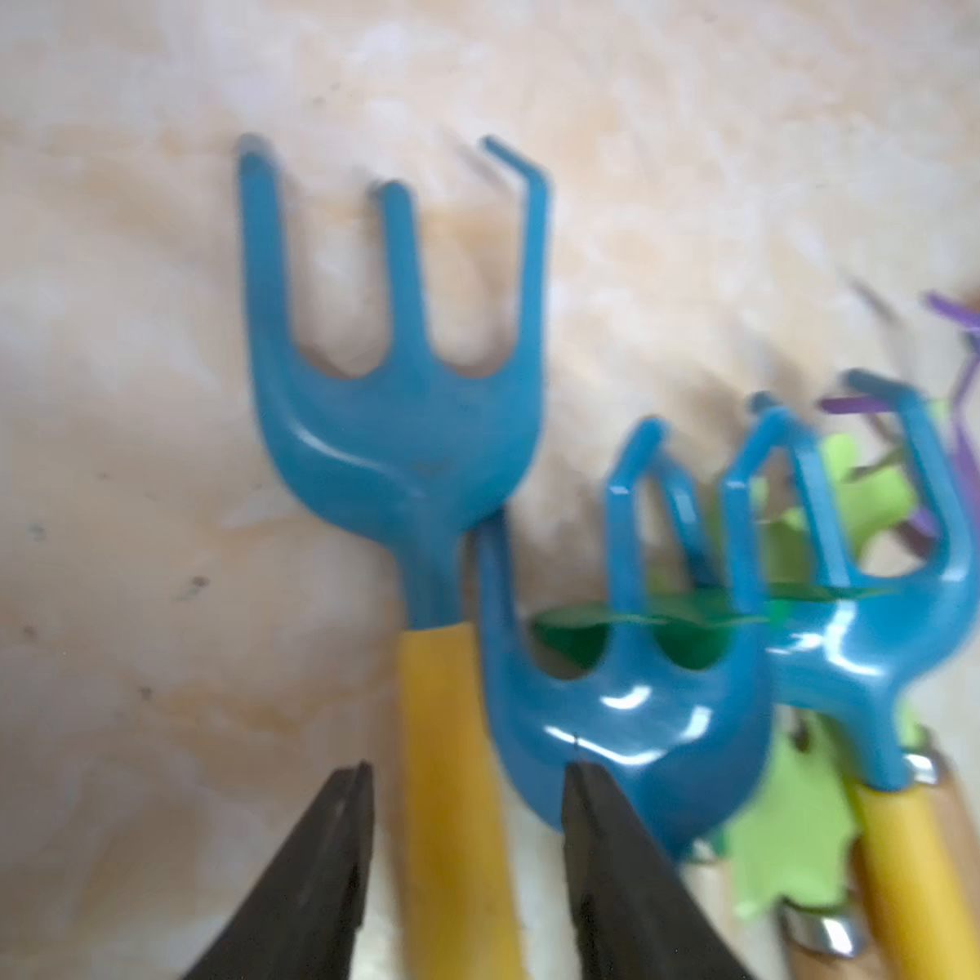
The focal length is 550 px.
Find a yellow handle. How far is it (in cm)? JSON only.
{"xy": [437, 696], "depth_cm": 11.8}
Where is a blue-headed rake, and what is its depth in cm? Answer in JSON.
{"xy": [403, 440], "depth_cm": 12.4}
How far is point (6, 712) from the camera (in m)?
0.10
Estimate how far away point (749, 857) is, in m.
0.15
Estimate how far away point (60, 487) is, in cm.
11.4
